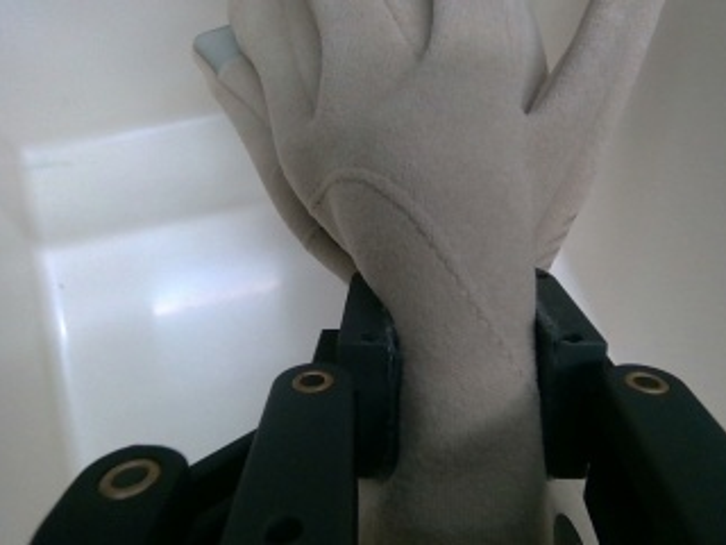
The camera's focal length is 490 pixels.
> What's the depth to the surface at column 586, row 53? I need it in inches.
About 3.7 in
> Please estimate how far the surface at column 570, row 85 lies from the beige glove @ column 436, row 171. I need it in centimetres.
About 3.6 cm
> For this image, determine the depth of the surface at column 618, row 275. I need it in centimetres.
About 21.1 cm
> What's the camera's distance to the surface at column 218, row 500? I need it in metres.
About 0.067 m
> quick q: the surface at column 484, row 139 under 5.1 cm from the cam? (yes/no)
No
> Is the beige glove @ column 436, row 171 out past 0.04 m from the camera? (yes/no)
Yes
